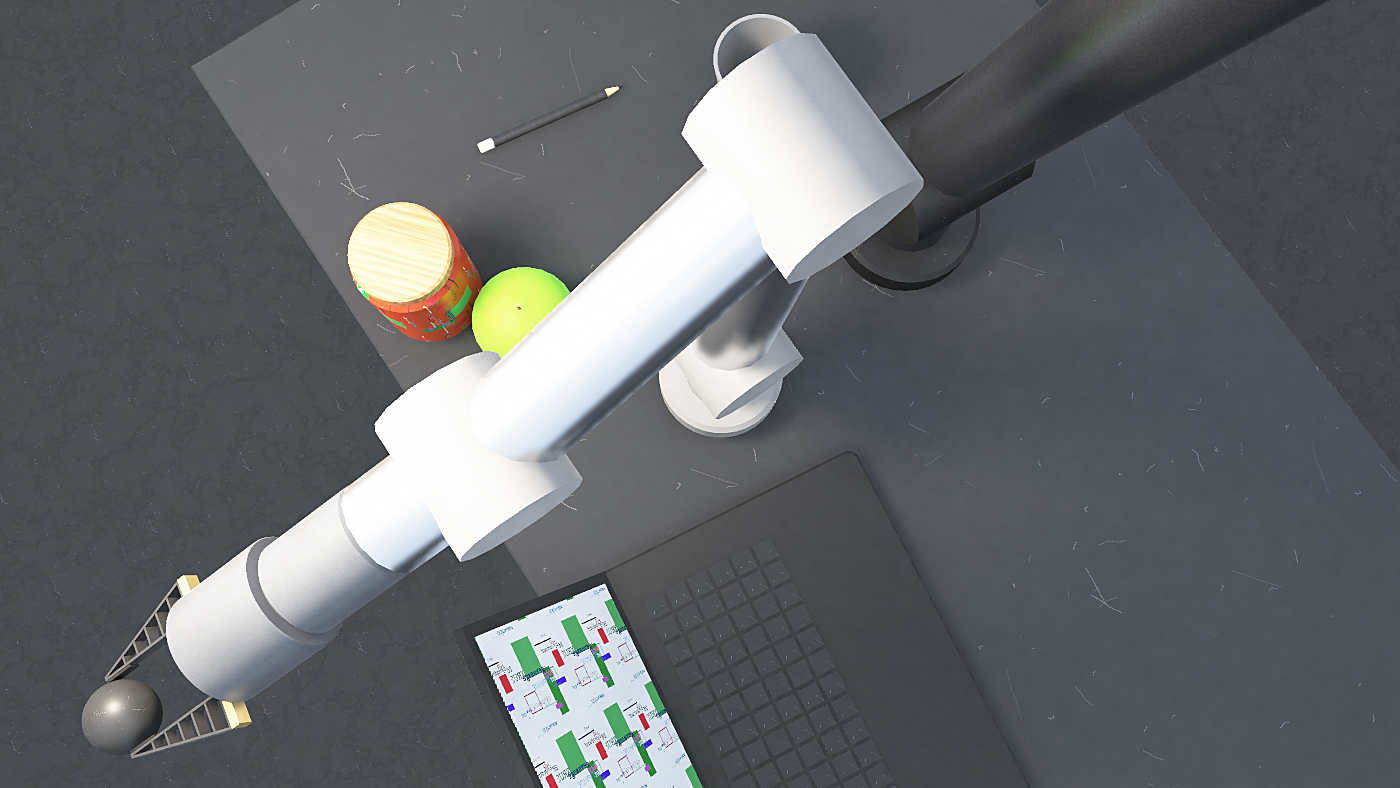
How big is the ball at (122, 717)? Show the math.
Real size ≈ 3.9 cm
Opposite edges: (100, 688), (141, 742)
Size in the image = √((141 - 100)² + (742 - 688)²) = 68 px
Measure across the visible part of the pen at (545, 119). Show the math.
Real size ≈ 13.0 cm
Opposite edges: (479, 148), (622, 86)
Size in the image = √((622 - 479)² + (148 - 86)²) = 156 px
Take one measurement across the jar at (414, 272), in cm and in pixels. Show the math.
Real size ≈ 7.9 cm
Opposite edges: (378, 309), (454, 233)
Size in the image = √((454 - 378)² + (309 - 233)²) = 107 px
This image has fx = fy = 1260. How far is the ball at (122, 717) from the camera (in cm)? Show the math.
Distance from the camera = focal length × real size / size in the image = 1260 × 3.9 / 68 = 72.3 cm
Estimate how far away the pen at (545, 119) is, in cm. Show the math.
Distance from the camera = focal length × real size / size in the image = 1260 × 13.0 / 156 = 105.0 cm
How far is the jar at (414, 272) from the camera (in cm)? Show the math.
Distance from the camera = focal length × real size / size in the image = 1260 × 7.9 / 107 = 93.0 cm
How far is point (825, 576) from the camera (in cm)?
98.4
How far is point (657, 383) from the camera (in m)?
1.02
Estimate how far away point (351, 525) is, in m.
0.64
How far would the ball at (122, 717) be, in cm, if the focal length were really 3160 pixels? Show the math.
Distance from the camera = focal length × real size / size in the image = 3160 × 3.9 / 68 = 181.2 cm
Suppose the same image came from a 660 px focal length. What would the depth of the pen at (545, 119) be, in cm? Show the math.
Distance from the camera = focal length × real size / size in the image = 660 × 13.0 / 156 = 55.0 cm
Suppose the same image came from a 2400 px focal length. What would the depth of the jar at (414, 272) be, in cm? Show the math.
Distance from the camera = focal length × real size / size in the image = 2400 × 7.9 / 107 = 177.2 cm
